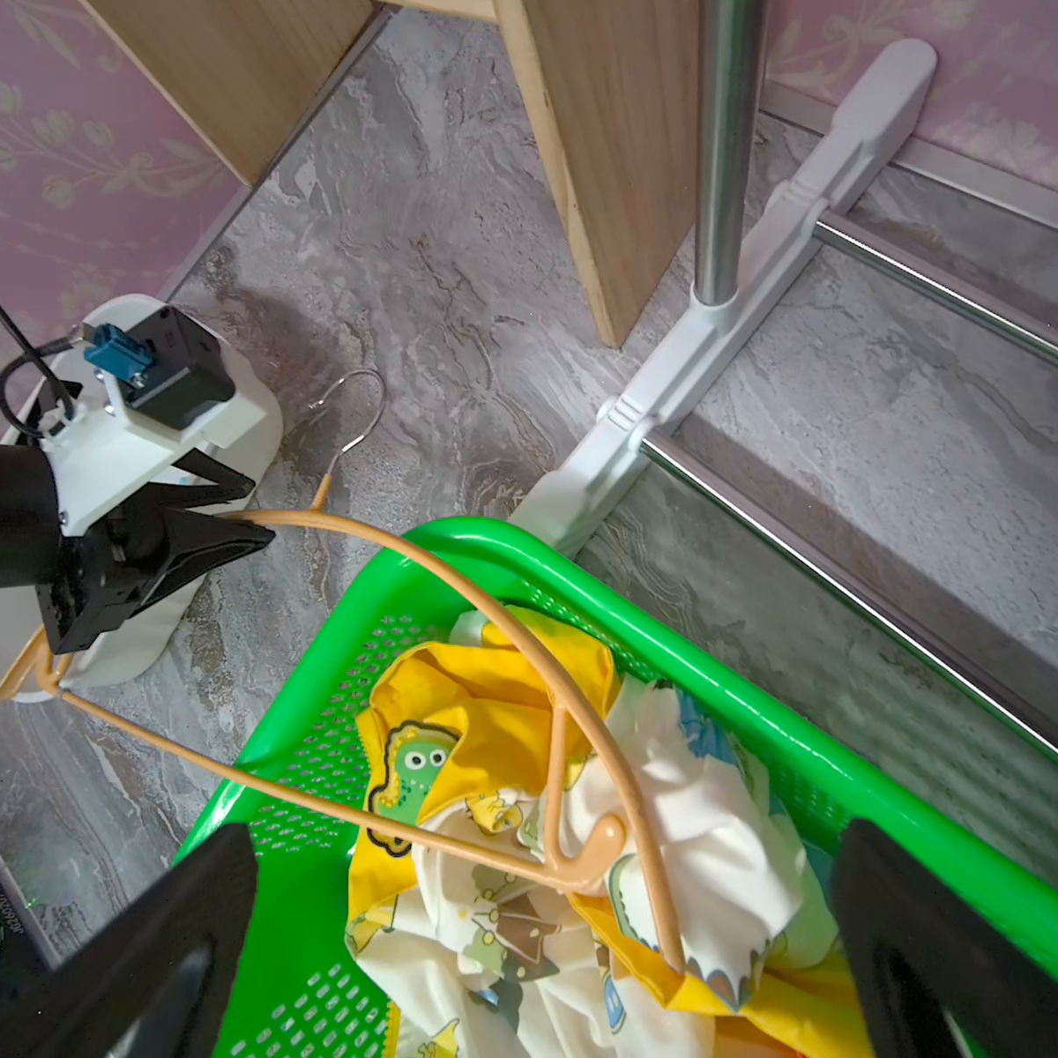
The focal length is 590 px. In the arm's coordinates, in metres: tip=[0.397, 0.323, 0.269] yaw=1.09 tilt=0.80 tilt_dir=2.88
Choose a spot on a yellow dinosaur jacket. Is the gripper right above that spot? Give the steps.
Yellow dinosaur jacket: pixel (514, 880)
Where the gripper would land: (613, 789)
Error right in the picture ~ -0.051 m
Error up in the picture ~ -0.041 m
Picture right, in the arm's axes = (cos(yaw), sin(yaw)) = (cos(1.09), sin(1.09)) = (0.462, 0.887)
Picture up, in the arm's axes = (-sin(yaw), cos(yaw)) = (-0.887, 0.462)
Move = error right * picture right + error up * picture up = -0.051 * (0.462, 0.887) + (-0.041) * (-0.887, 0.462) = (0.013, -0.064) m
Target = tip + move = (0.397, 0.323) + (0.013, -0.064) = (0.410, 0.259) m
Distance to move = sqrt(0.013**2 + (-0.064)**2) = 0.065 m
Lined up (within 0.02 m)? 0.065 >= 0.02, so no
